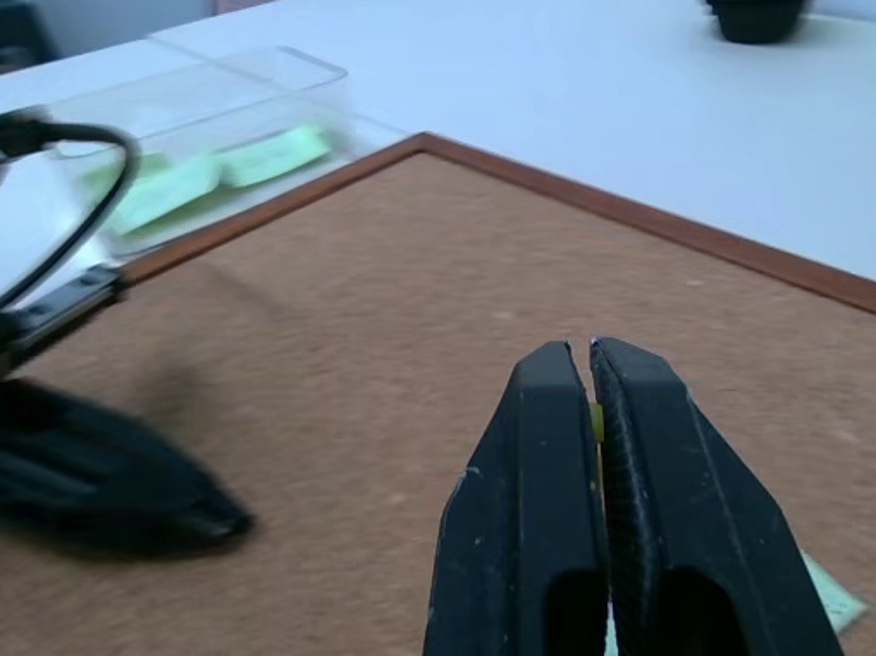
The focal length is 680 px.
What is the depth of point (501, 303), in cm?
25.8
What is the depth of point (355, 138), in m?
0.389
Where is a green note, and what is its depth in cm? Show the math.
Location: (259, 162)
Opposite edges: (223, 172), (326, 139)
Size in the image = sqrt((326 - 223)^2 + (172 - 139)^2) = 108 px
Real size: about 5.9 cm
Depth = focal length * real size / size in the image = 680 * 5.9 / 108 = 37.1 cm
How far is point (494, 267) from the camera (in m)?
0.279
